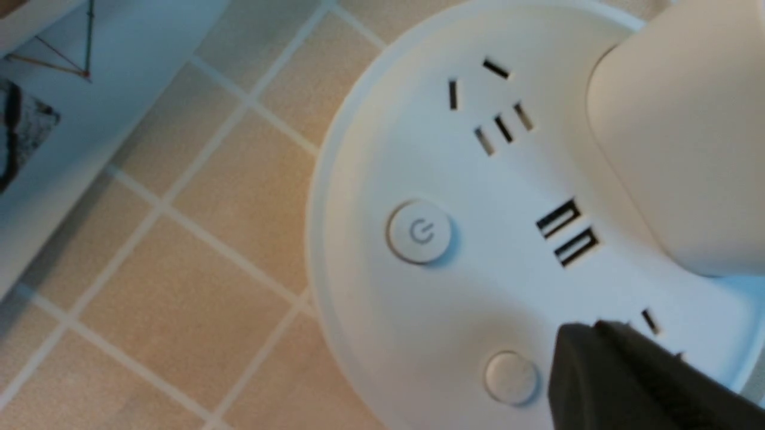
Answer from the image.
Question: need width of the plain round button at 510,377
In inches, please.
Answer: The plain round button at 510,377: about 0.6 inches.

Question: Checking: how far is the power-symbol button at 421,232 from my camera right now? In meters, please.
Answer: I'd estimate 0.129 meters.

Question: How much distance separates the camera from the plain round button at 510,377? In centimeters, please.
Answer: I'd estimate 13.1 centimeters.

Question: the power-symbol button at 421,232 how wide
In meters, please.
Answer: The power-symbol button at 421,232: about 0.015 meters.

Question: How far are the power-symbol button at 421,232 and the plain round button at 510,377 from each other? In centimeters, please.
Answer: Roughly 4.1 centimeters in a straight line.

